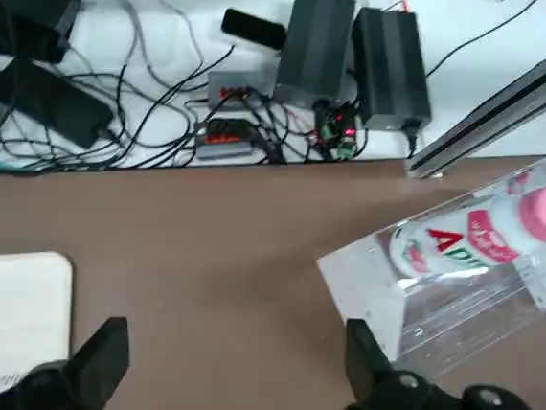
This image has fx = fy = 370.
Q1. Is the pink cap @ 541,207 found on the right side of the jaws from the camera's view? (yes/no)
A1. yes

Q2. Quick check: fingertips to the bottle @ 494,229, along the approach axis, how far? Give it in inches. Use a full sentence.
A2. The forward offset of the bottle @ 494,229 from the gripper's fingertips along the gripper's axis is 5.8 inches.

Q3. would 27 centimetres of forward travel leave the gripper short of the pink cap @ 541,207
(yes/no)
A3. no

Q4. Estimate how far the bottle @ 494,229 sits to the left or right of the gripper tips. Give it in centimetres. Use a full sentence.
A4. The lateral move that lines the hand up with the bottle @ 494,229 is 19.5 centimetres to the right.

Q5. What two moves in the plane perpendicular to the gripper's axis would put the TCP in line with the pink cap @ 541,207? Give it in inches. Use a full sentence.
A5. The sideways and vertical offset from the gripper's axis to the pink cap @ 541,207 is 8.1 inches to the right and 1.4 inches up.

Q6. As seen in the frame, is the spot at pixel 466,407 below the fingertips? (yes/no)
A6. Yes.

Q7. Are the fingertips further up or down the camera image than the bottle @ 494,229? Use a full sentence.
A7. The fingertips are further down in the camera image.

